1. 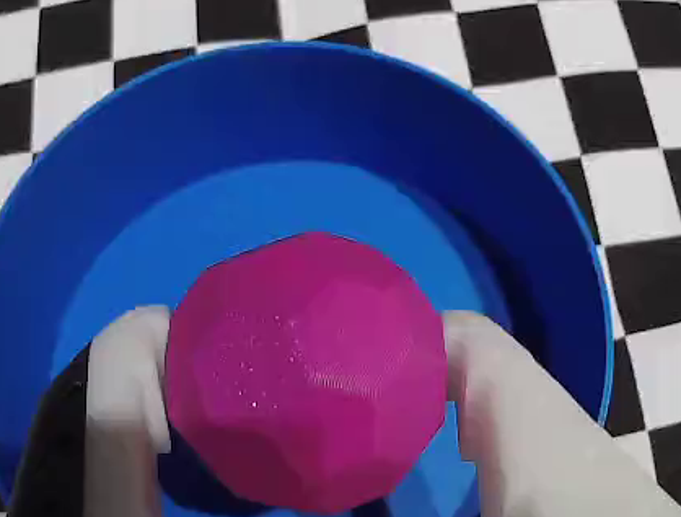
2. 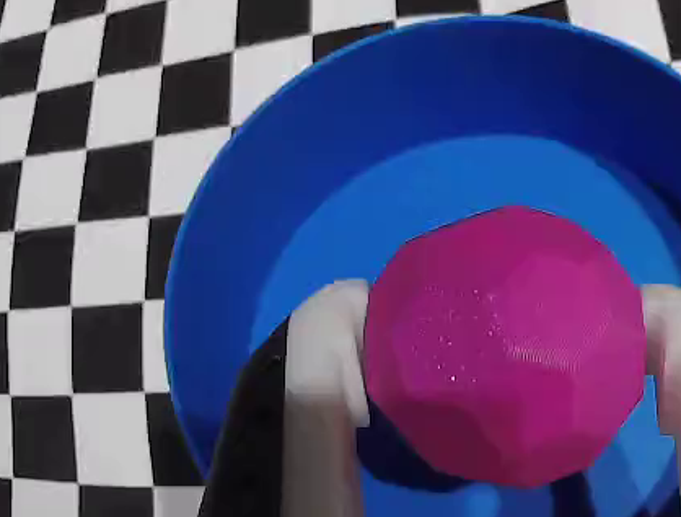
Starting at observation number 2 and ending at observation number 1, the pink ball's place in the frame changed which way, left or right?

left

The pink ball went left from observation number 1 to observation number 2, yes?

no

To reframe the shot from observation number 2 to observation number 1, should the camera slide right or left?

right

